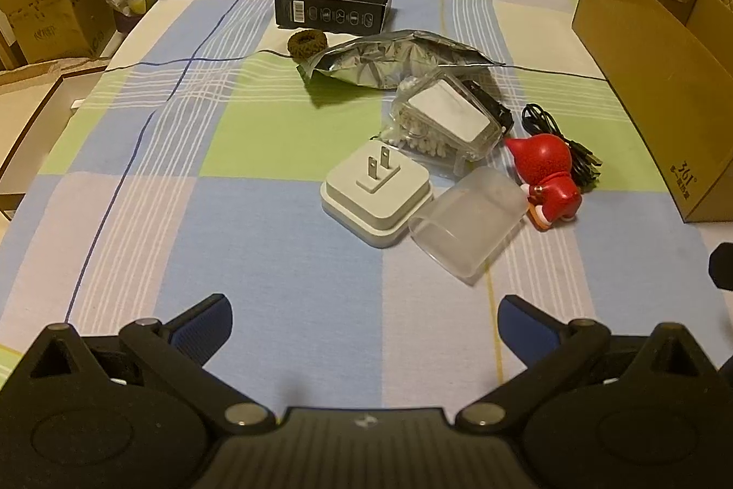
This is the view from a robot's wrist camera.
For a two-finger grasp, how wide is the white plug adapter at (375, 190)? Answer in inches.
about 2.4 inches
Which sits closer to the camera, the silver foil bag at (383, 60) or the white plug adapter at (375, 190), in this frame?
the white plug adapter
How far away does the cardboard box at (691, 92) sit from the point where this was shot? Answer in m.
about 0.263 meters
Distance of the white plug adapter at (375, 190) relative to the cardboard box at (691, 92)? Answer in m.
about 0.294 meters
